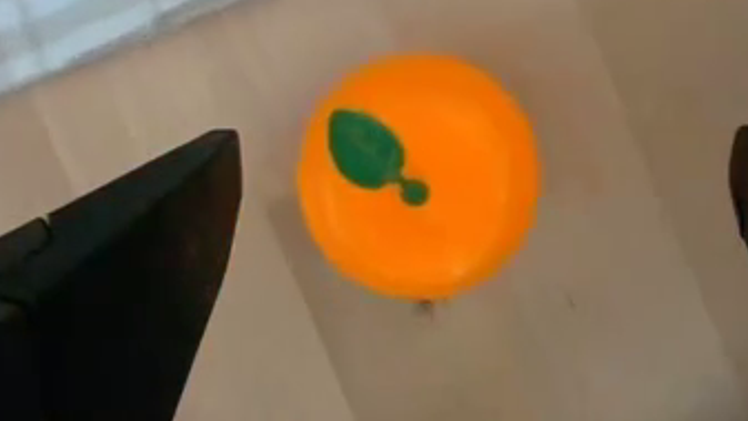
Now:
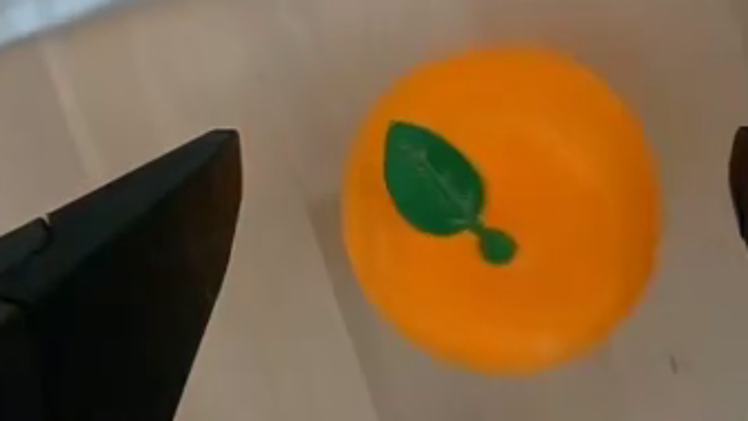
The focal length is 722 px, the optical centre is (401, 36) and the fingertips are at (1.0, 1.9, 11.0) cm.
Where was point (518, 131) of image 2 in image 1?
[426, 109]
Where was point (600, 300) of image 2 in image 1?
[493, 232]
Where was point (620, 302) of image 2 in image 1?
[511, 237]
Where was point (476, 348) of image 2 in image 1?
[405, 274]
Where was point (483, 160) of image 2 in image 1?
[401, 130]
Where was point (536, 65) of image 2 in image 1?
[436, 62]
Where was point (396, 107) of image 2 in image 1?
[335, 101]
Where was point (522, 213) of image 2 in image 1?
[432, 167]
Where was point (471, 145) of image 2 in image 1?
[392, 120]
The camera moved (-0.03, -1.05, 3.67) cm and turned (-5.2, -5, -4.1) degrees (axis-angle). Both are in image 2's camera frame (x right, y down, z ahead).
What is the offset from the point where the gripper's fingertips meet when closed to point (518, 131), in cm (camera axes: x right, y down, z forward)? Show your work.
Match in image 1: (426, 109)
Lens distortion: small
With the camera's turn undone = (426, 109) rotated by (5.2, 5, 4.1) degrees = (486, 47)
Shift in y = 47 − 131 = -84 px
Pixels from centre = 47 − 36 = 11 px
Depth = (focal length × move down − pixels from centre × move ahead) ÷ shift = (722 × (-1.05) − 11 × 3.67) ÷ (-84) = (-758.1 − 40.37) ÷ (-84) = -798.47 ÷ (-84) = 9.5 cm
Right of the camera = (x − centre x) × depth ÷ focal length = (518 − 401) × 9.5 ÷ 722 = 1.5 cm
Down from the camera = (y − centre y) × depth ÷ focal length = (131 − 36) × 9.5 ÷ 722 = 1.2 cm
Offset = (right, down, depth) − fingertips = (1.5, 1.2, 9.5) − (1.0, 1.9, 11.0) = (0.5, -0.7, -1.5) cm
Between the fingers? maybe
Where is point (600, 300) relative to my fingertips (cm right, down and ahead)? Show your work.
Match in image 1: (493, 232)
Lens distortion: small
With the camera's turn undone = (493, 232) rotated by (5.2, 5, 4.1) degrees = (543, 174)
Shift in y = 174 − 300 = -126 px
Pixels from centre = 174 − 36 = 138 px
Depth = (focal length × move down − pixels from centre × move ahead) ÷ shift = (722 × (-1.05) − 138 × 3.67) ÷ (-126) = (-758.1 − 506.46) ÷ (-126) = -1264.56 ÷ (-126) = 10.0 cm
Right of the camera = (x − centre x) × depth ÷ focal length = (600 − 401) × 10.0 ÷ 722 = 2.8 cm
Down from the camera = (y − centre y) × depth ÷ focal length = (300 − 36) × 10.0 ÷ 722 = 3.7 cm
Offset = (right, down, depth) − fingertips = (2.8, 3.7, 10.0) − (1.0, 1.9, 11.0) = (1.8, 1.8, -1.0) cm
Between the fingers? maybe
